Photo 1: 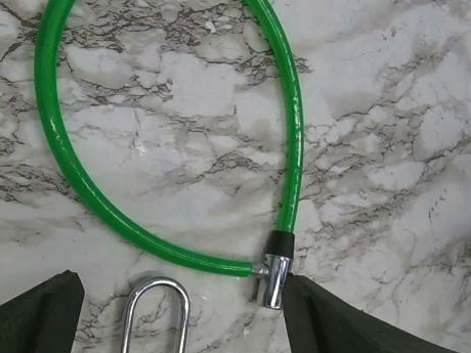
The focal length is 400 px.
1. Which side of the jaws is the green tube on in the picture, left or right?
Left.
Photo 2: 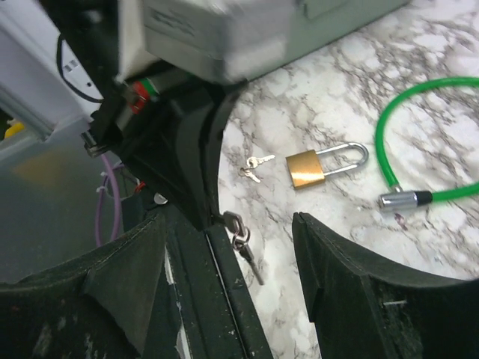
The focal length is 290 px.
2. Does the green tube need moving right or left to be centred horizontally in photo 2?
Left.
